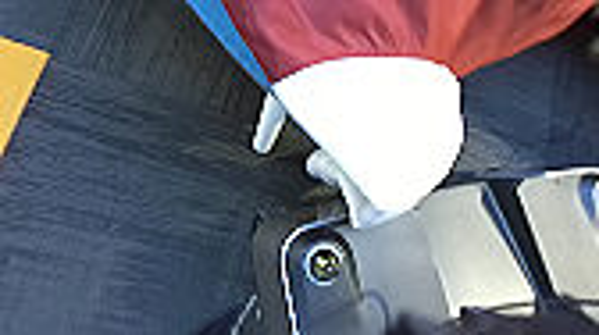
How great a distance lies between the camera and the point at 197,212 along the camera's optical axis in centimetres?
64.7

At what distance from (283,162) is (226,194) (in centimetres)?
14.4

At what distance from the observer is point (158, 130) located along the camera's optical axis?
0.655m

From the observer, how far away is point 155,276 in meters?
0.607

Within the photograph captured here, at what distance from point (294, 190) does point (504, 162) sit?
0.600 meters

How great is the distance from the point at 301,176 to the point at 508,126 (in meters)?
0.627

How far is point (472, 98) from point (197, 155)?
2.436 ft

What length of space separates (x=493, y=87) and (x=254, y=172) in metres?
0.728

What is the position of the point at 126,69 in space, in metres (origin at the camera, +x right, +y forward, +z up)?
(-0.349, 0.660, 0.222)

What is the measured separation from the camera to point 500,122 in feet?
2.922

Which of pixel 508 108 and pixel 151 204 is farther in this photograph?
pixel 508 108

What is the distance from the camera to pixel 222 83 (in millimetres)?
707

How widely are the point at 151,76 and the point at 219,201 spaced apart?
300mm

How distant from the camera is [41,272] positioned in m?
0.562

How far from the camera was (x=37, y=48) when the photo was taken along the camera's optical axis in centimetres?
62.5

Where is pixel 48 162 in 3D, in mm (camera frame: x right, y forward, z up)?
(-463, 595, 27)

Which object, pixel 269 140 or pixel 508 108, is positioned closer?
pixel 269 140

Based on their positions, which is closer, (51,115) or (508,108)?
(51,115)

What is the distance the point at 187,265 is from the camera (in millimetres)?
625

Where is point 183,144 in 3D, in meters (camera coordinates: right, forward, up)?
(-0.232, 0.663, 0.067)

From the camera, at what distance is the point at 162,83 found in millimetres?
674
